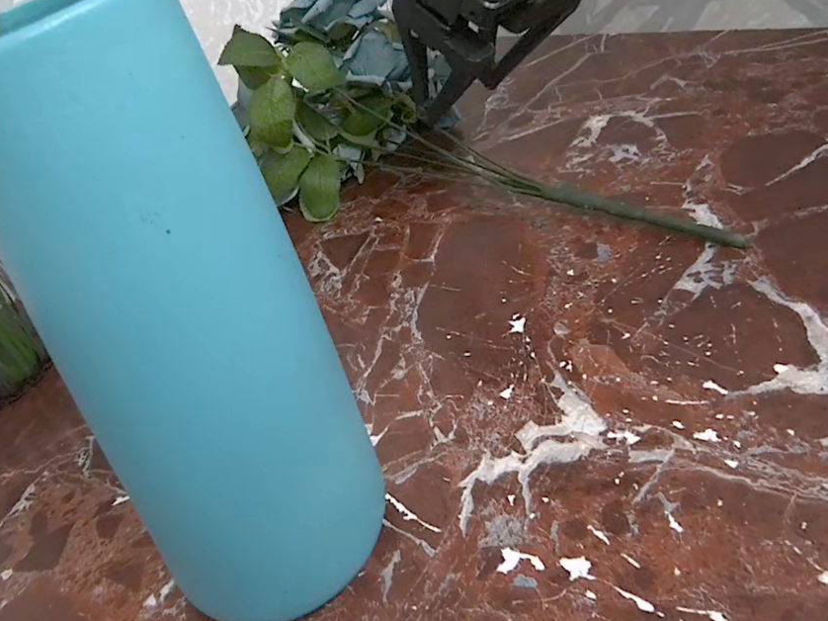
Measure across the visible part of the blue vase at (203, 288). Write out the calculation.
True size ≈ 8.2 cm
Edges: (54, 362), (292, 245)
Apparent size = sqrt((292 - 54)^2 + (362 - 245)^2) = 265 px
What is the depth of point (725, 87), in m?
0.50
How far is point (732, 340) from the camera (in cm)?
31.6
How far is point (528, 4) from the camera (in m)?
0.38
